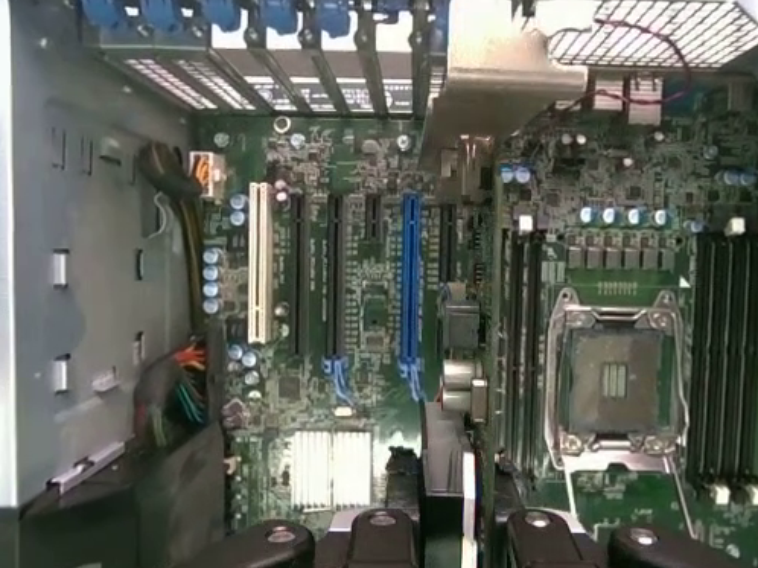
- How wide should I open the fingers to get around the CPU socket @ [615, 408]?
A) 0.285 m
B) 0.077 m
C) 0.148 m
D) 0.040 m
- B
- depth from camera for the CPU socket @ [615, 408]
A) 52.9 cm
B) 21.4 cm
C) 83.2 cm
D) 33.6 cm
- D
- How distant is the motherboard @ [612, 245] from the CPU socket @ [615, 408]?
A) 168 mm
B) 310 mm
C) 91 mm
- C
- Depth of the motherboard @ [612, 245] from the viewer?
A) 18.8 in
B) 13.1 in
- B
